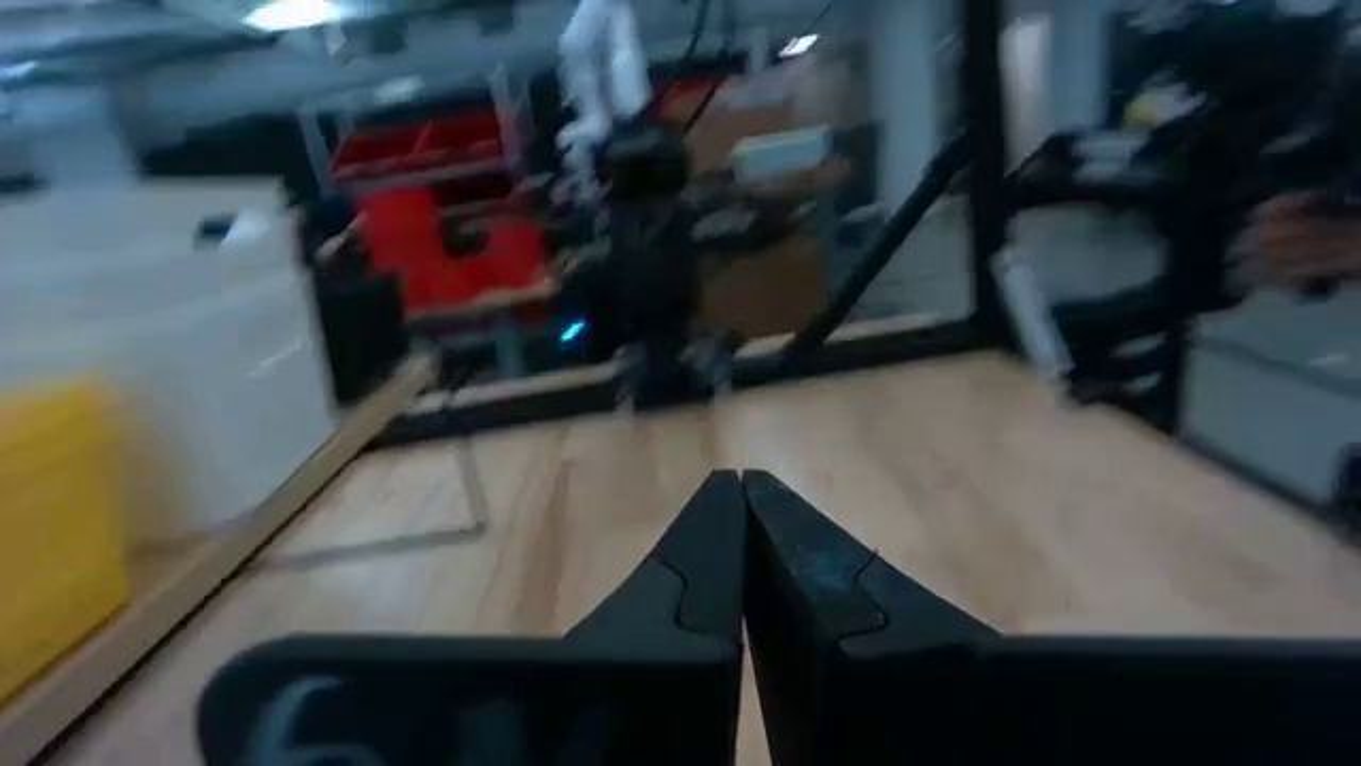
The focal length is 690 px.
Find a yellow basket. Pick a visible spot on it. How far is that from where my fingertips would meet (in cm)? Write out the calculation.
Where the fingertips would meet: at (748, 508), depth ≈ 11.0 cm
Yellow basket: at (64, 567), depth ≈ 19.7 cm
Ahead = object depth - fingertip depth = 19.7 - 11.0 = 8.7 cm
Right of the fingertips ≈ -19.0 cm
Down from the fingertips ≈ 3.3 cm
Straight-line distance = √(ahead² + right² + down²) = √(8.7² + (-19.0)² + 3.3²) = 21.2 cm
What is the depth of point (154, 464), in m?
0.254
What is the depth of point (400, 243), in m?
2.468
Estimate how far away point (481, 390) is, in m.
0.916
